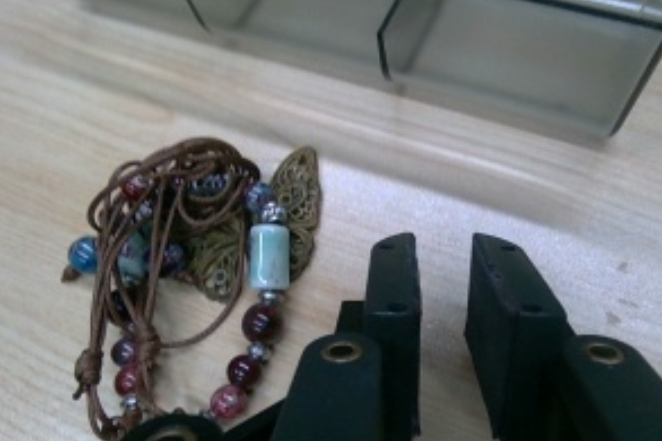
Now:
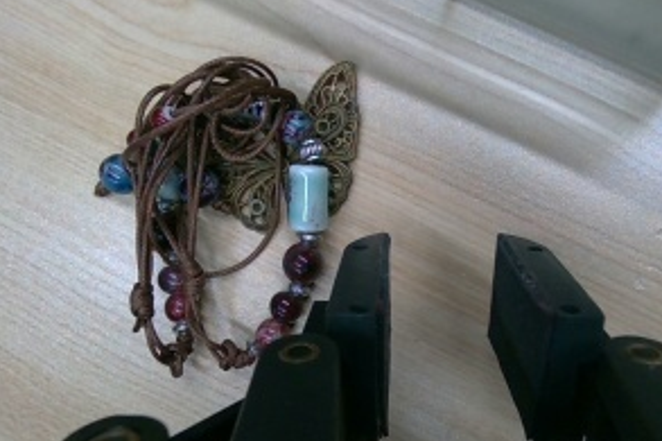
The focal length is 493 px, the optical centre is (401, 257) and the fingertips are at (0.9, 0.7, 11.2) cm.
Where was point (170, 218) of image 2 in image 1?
[132, 288]
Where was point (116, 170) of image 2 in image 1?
[84, 250]
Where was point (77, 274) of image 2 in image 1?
[28, 361]
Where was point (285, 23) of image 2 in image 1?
[256, 126]
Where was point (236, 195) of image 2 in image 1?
[200, 268]
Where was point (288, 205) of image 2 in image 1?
[249, 265]
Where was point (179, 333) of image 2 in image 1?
[127, 407]
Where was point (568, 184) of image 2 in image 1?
[526, 233]
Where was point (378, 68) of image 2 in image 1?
[337, 152]
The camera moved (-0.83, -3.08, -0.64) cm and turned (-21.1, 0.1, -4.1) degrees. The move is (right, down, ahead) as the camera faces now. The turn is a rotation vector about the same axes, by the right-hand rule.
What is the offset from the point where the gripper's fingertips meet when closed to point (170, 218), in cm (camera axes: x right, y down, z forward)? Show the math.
In image 1: (132, 288)
Lens distortion: small
With the camera's turn undone = (132, 288) rotated by (21.1, -0.1, 4.1) degrees = (121, 81)
Parallax in y = 81 − 218 = -137 px
Pixels from centre = 81 − 257 = -176 px
Depth = (focal length × move down − pixels from centre × move ahead) / parallax = (493 × (-3.08) − (-176) × (-0.64)) / (-137) = (-1518.44 − 112.64) / (-137) = -1631.08 / (-137) = 11.9 cm
Right of the camera = (x − centre x) × depth / focal length = (170 − 401) × 11.9 / 493 = -5.6 cm
Down from the camera = (y − centre y) × depth / focal length = (218 − 257) × 11.9 / 493 = -0.9 cm
From the fingertips = (right, down, depth) − fingertips = (-5.6, -0.9, 11.9) − (0.9, 0.7, 11.2) = (-6.5, -1.6, 0.7) cm
Between the fingers? no
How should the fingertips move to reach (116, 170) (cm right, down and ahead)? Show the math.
In image 1: (84, 250)
Lens distortion: small
With the camera's turn undone = (84, 250) rotated by (21.1, -0.1, 4.1) degrees = (63, 33)
Parallax in y = 33 − 170 = -137 px
Pixels from centre = 33 − 257 = -224 px
Depth = (focal length × move down − pixels from centre × move ahead) / parallax = (493 × (-3.08) − (-224) × (-0.64)) / (-137) = (-1518.44 − 143.36) / (-137) = -1661.8 / (-137) = 12.1 cm
Right of the camera = (x − centre x) × depth / focal length = (116 − 401) × 12.1 / 493 = -7.0 cm
Down from the camera = (y − centre y) × depth / focal length = (170 − 257) × 12.1 / 493 = -2.1 cm
From the fingertips = (right, down, depth) − fingertips = (-7.0, -2.1, 12.1) − (0.9, 0.7, 11.2) = (-7.9, -2.8, 0.9) cm
Between the fingers? no
